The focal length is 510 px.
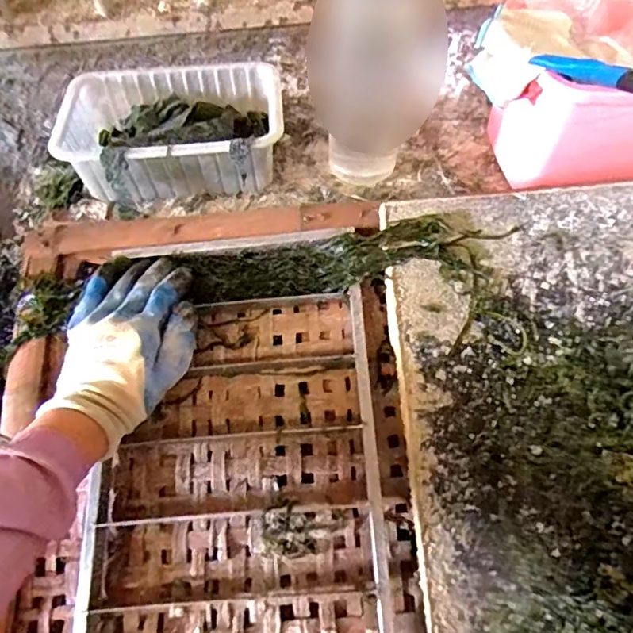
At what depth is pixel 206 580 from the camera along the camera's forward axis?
42.5cm

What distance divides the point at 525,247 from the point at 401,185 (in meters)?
0.205

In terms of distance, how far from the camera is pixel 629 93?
1.612ft

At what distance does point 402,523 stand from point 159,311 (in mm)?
282

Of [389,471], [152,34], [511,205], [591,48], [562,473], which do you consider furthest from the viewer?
[152,34]

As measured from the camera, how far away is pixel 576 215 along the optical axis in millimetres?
488

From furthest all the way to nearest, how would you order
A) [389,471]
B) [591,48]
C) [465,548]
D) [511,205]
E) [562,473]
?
[591,48]
[511,205]
[389,471]
[465,548]
[562,473]

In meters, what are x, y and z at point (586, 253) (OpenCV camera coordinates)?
(0.249, -0.058, 0.474)

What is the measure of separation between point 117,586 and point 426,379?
31.2cm

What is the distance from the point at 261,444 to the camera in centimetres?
46.3

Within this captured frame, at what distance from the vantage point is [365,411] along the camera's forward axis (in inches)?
17.49

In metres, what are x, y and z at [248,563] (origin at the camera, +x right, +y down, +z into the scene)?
(-0.056, 0.205, 0.426)

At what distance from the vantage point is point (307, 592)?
418 millimetres

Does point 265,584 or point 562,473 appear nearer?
point 562,473

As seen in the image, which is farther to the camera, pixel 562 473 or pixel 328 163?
pixel 328 163

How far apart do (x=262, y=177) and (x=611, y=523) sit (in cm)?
48.7

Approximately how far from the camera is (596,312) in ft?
1.490

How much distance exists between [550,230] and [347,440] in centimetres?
27.4

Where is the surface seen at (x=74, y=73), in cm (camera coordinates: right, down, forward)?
(-30.8, -31.0, 65.6)

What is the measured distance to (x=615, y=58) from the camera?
0.552 m

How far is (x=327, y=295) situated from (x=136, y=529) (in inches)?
10.51

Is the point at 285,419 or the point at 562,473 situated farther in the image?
the point at 285,419

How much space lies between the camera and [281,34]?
0.628 m
